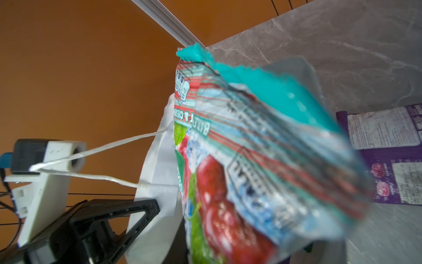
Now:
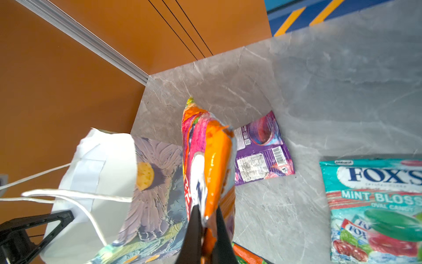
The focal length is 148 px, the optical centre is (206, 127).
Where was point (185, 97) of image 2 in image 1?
[261, 65]
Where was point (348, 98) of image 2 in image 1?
out of view
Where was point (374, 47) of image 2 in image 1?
out of view
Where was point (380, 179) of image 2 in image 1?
out of view
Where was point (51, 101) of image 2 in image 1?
[116, 73]
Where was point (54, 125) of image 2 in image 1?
[118, 99]
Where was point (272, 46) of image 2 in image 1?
out of view
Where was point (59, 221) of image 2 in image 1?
[144, 212]
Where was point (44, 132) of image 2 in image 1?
[110, 105]
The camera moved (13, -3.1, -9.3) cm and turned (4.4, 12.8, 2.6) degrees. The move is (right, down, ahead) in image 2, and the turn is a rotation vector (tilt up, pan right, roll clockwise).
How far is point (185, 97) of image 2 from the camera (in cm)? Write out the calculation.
Match in image 1: (261, 65)
Lens distortion: small
Without the rotation = (261, 65) rotated by (-4.4, -12.8, -2.6) degrees = (222, 79)
Disparity in x = 222 - 185 = 37 px
Pixels from centre = 222 - 206 = 16 px
Depth = (focal length * move right - pixels from centre * move ahead) / disparity = (148 * 13 - 16 * (-9.3)) / 37 = (1924 - (-148.8)) / 37 = 2072.8 / 37 = 56.0 cm
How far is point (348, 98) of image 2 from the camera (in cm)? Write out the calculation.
Match in image 1: out of view, so can't triangulate
Estimated depth ~ 28.8 cm
